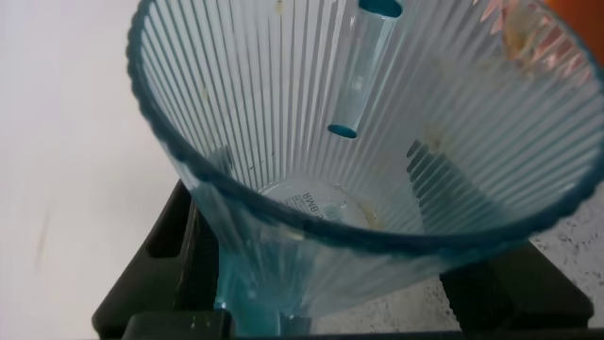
The camera sees pixel x=73, y=135 at a depth of 31 cm.
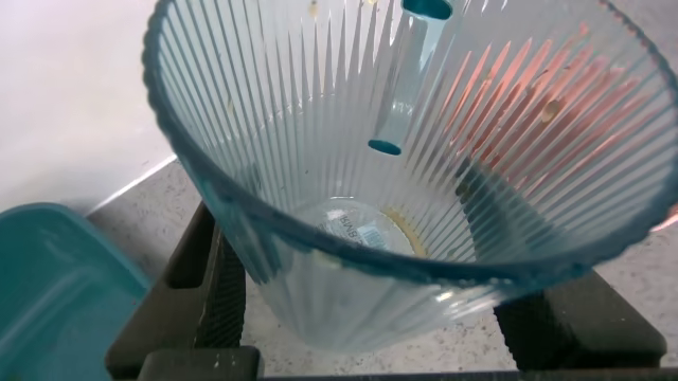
The camera sees the dark teal tub at x=53, y=286 at a depth of 31 cm.
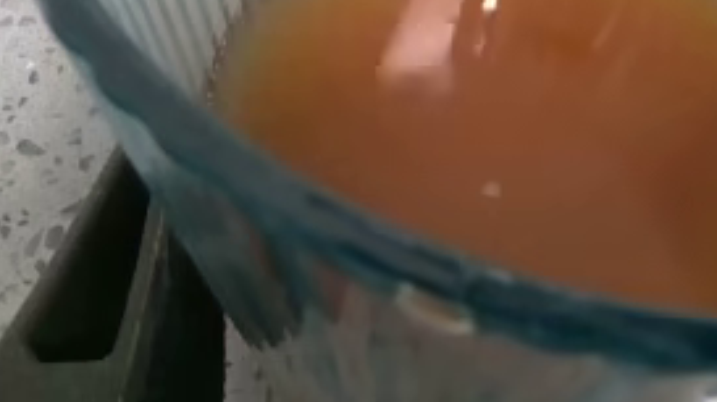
The camera sees pixel x=476, y=95 at a depth of 11 cm.
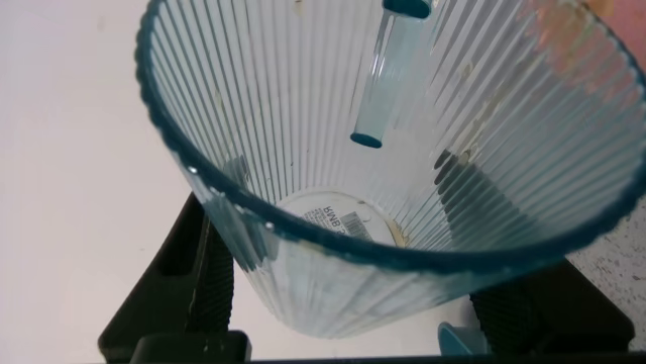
The camera sees pixel x=151, y=224 at a depth of 40 cm.
